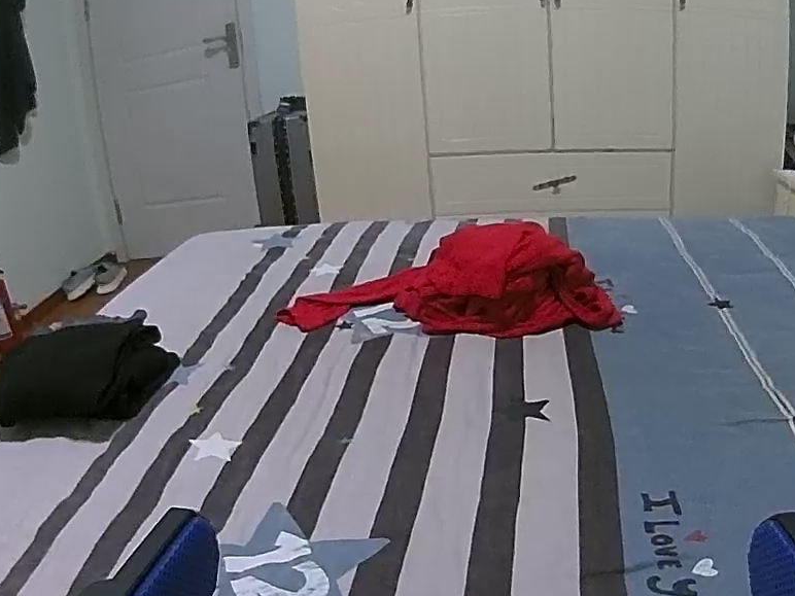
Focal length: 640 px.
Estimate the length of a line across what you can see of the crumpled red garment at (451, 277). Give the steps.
Real span ≈ 16.0 cm
Edges: (451, 233), (451, 335)
Apparent span = 335 − 233 = 102 px
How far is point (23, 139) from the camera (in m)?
1.949
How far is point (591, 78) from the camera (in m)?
1.771
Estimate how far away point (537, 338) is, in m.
0.911
